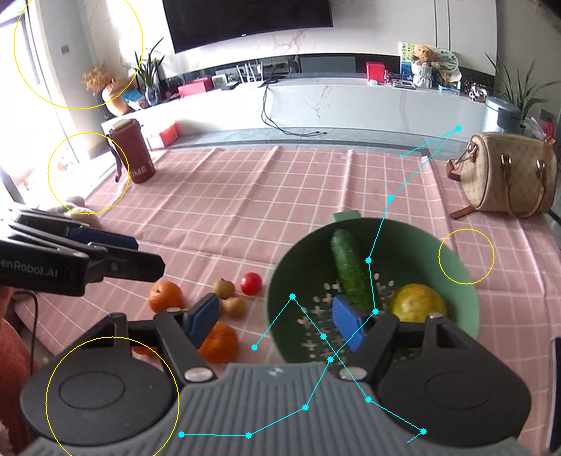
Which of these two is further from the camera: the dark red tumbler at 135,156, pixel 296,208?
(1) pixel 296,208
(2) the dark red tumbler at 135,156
2
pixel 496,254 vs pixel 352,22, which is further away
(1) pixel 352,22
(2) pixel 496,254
1
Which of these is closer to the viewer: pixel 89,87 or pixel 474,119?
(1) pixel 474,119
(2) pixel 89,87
1
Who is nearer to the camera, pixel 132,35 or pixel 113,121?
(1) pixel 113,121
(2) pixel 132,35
2
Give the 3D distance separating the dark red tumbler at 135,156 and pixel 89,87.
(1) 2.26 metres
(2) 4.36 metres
1
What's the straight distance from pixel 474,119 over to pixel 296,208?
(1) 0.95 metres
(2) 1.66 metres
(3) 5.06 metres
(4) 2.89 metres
2
